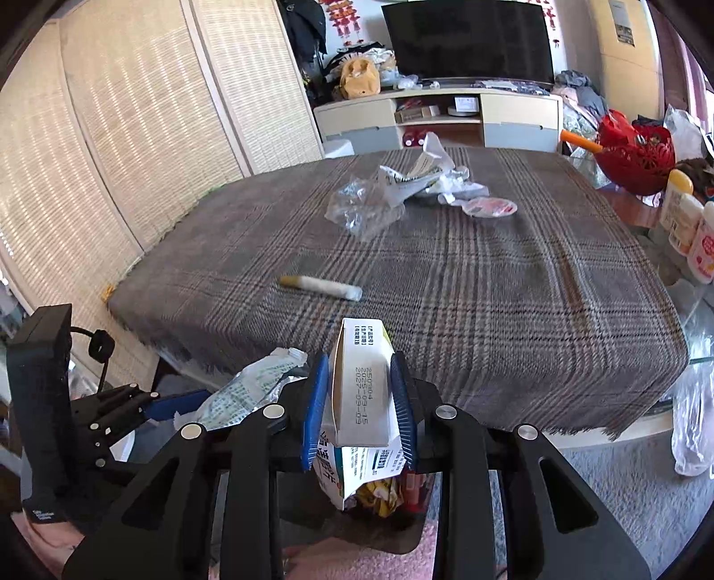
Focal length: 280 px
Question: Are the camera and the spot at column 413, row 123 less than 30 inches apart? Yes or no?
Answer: No.

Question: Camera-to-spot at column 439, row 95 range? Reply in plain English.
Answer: From where the picture was taken, the spot at column 439, row 95 is about 49.3 inches away.

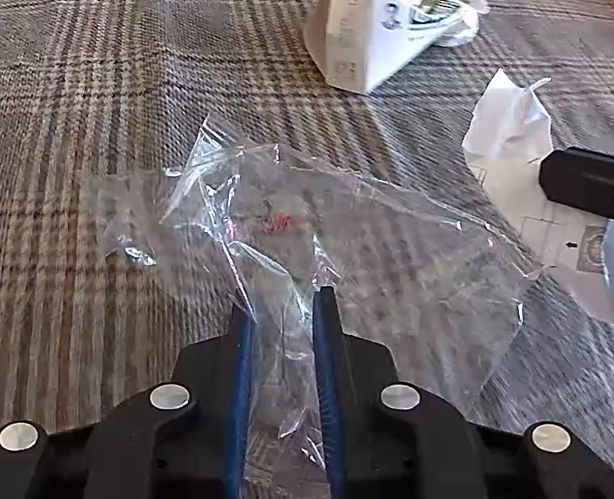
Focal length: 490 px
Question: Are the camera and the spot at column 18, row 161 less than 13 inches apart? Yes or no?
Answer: Yes.

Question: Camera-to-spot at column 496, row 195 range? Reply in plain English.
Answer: From where the picture was taken, the spot at column 496, row 195 is about 7.1 inches away.

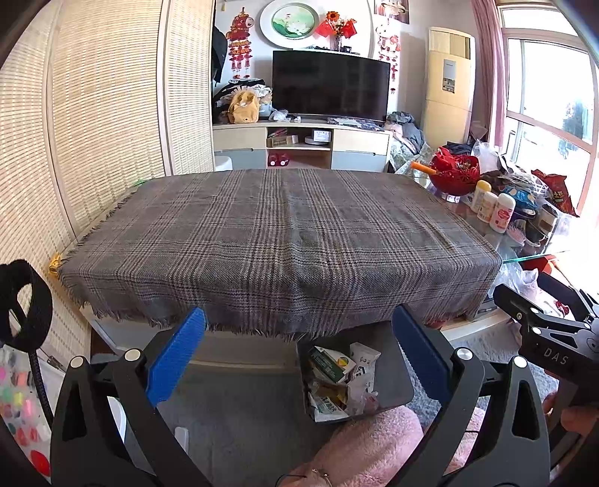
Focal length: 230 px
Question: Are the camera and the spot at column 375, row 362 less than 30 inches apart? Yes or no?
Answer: Yes.

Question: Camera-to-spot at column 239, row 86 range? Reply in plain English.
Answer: From where the picture was taken, the spot at column 239, row 86 is about 59.7 inches away.

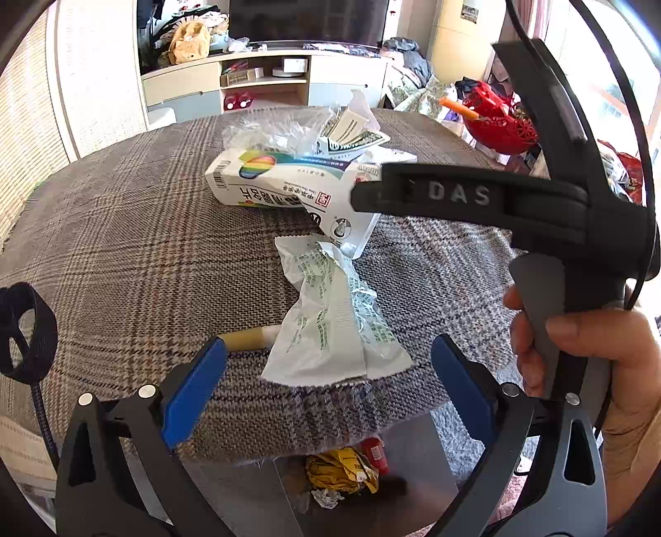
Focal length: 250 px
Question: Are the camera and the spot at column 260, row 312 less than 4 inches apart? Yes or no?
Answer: No.

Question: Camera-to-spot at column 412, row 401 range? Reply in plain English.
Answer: From where the picture was taken, the spot at column 412, row 401 is about 5.3 inches away.

